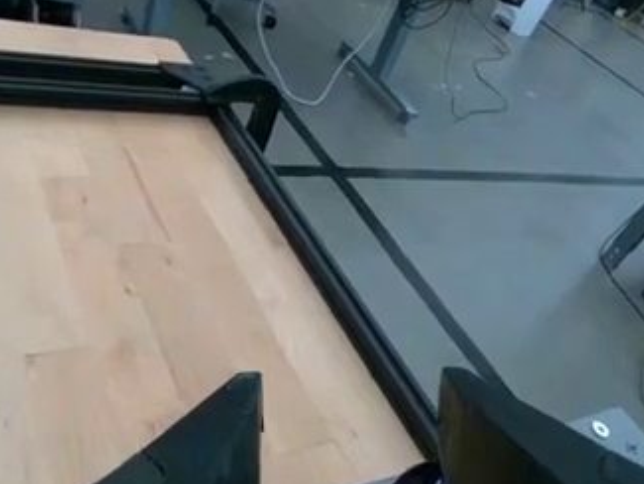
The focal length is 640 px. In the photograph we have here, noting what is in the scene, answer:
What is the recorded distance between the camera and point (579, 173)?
3496 millimetres

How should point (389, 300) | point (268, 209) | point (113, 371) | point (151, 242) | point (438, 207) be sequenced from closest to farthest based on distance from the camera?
point (113, 371)
point (151, 242)
point (268, 209)
point (389, 300)
point (438, 207)

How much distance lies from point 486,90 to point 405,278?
2.246 meters

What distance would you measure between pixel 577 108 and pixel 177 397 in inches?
174.15

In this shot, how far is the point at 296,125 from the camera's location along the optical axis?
9.227 feet

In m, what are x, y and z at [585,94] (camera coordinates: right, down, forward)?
(1.826, -1.019, 4.662)

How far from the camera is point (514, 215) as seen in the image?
2.870 m

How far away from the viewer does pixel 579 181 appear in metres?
3.425

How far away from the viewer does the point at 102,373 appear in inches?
16.75

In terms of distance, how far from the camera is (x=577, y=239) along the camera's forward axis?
2908mm

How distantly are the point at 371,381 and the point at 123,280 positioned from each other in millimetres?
213

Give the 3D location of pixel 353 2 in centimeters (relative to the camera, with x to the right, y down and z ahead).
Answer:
(20.7, -162.8, 454.1)

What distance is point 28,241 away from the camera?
49.9 cm

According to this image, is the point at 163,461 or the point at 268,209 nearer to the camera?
the point at 163,461

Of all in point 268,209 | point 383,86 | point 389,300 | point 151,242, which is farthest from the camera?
point 383,86

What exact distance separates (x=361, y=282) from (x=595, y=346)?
2.883 feet

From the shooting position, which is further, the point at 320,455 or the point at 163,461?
the point at 320,455

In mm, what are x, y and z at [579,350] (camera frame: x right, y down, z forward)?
(872, 371, 2216)

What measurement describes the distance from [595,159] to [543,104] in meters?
0.639

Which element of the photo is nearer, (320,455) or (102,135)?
(320,455)

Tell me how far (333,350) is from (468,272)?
1911 millimetres

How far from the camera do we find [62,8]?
7.438 feet

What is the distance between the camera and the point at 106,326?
1.504 feet
